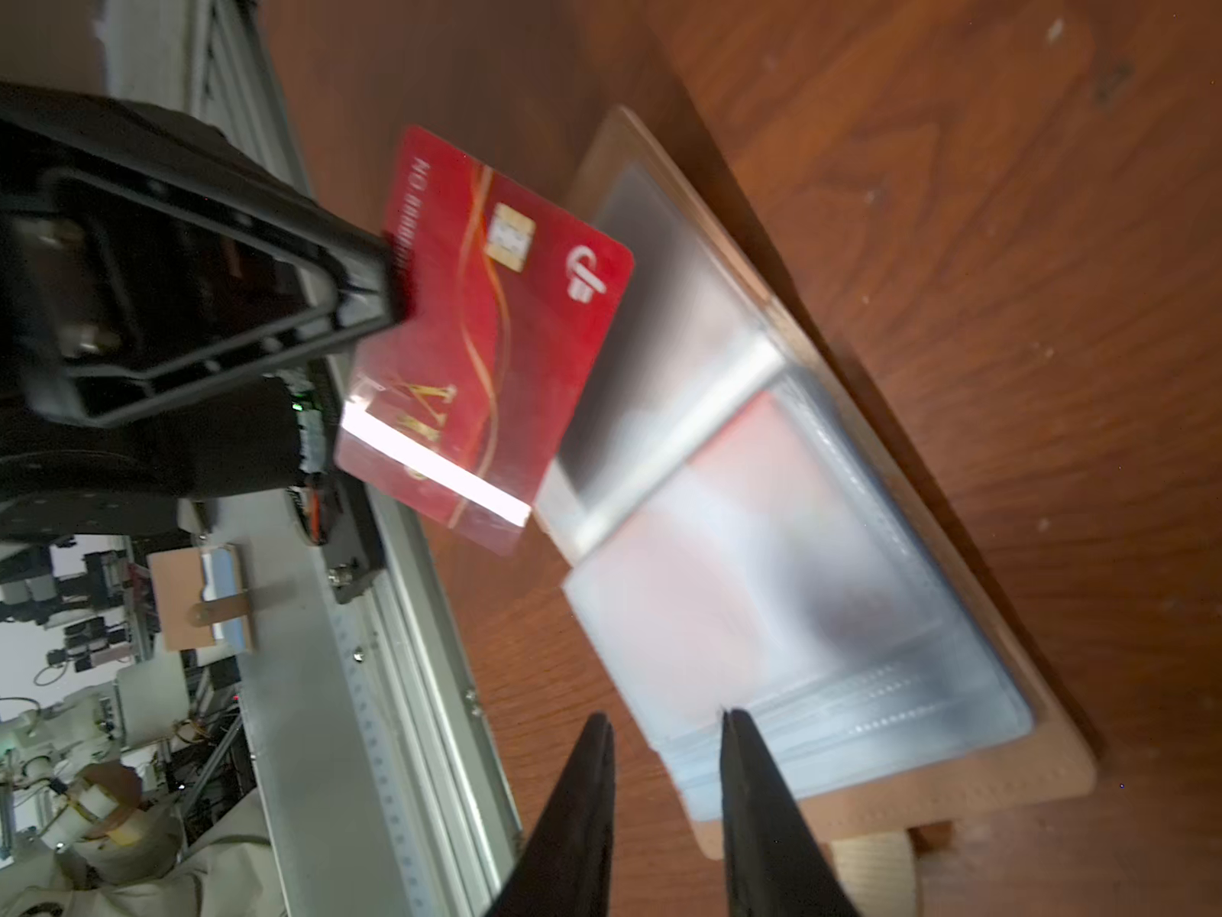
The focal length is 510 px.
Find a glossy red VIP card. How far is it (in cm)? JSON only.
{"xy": [487, 333], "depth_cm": 12.4}
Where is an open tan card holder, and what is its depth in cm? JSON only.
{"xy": [1061, 766], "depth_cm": 8.8}
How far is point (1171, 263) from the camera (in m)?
0.070
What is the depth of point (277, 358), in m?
0.137
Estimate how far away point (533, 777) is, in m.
0.199
